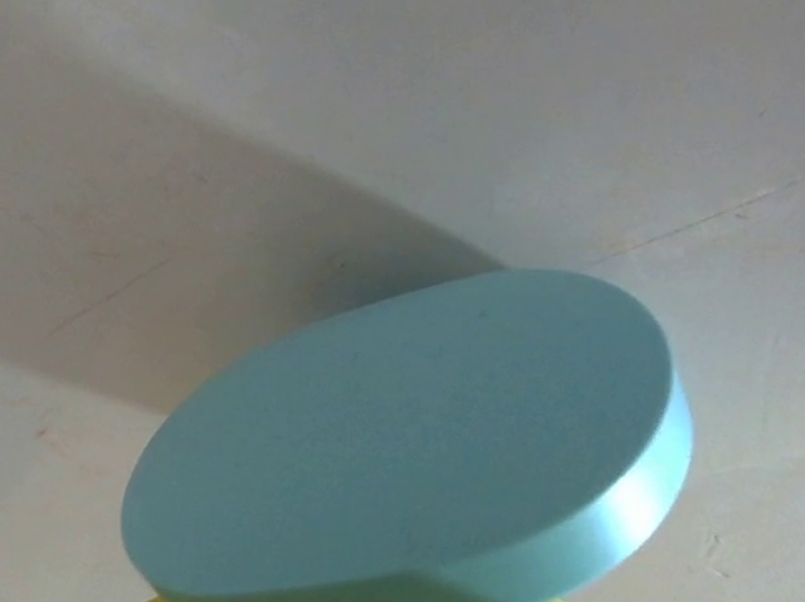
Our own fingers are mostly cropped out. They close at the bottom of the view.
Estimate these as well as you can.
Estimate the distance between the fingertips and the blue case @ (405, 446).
Measured from the fingertips, the blue case @ (405, 446) is 4.3 cm away.

